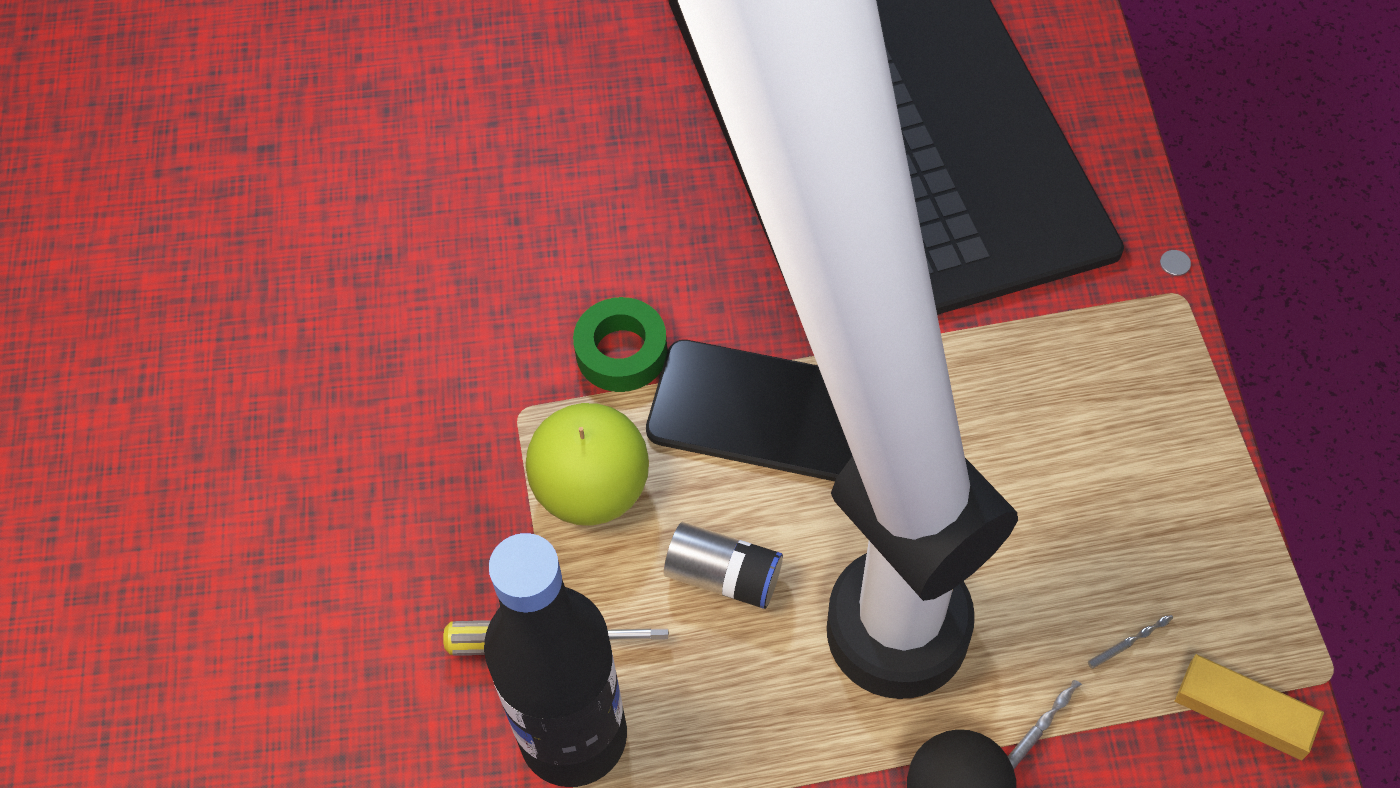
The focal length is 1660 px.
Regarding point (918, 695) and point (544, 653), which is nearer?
point (544, 653)

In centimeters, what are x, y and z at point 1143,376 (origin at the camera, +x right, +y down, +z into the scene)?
(27.2, -1.1, 101.8)

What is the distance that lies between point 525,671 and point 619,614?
0.19 m

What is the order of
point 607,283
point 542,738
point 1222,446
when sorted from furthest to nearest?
point 607,283 → point 1222,446 → point 542,738

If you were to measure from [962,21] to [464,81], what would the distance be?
347 mm

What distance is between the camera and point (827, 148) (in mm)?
433

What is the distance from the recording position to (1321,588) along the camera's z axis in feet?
6.08

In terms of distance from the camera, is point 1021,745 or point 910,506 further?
point 1021,745

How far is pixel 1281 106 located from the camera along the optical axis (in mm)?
2188

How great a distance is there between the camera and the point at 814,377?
3.328 feet

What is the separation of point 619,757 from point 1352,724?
3.783ft

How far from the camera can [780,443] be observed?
992mm

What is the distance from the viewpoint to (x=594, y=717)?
2.701ft

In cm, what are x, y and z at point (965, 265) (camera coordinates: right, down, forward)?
(16.8, -8.1, 104.9)

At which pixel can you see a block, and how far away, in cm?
(1249, 707), 89.5 cm

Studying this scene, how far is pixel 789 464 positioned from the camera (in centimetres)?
98.6

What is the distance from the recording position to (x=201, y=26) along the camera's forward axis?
3.872ft

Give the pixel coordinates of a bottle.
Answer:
[553, 667]

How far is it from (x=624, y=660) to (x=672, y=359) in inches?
7.65
